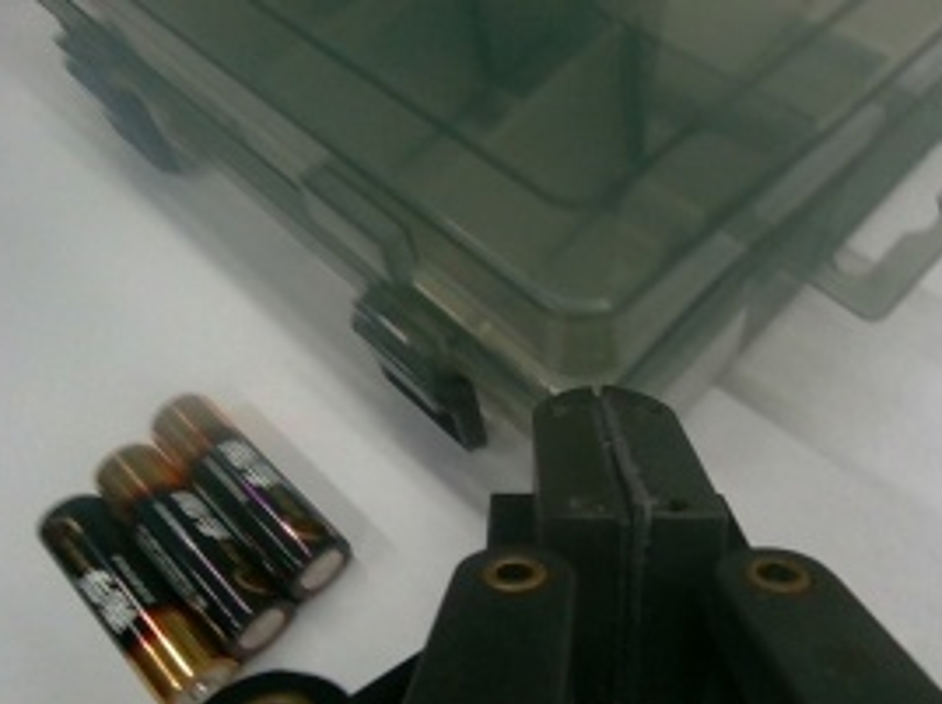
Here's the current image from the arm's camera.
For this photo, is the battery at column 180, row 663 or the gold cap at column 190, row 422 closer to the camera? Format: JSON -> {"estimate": "battery"}
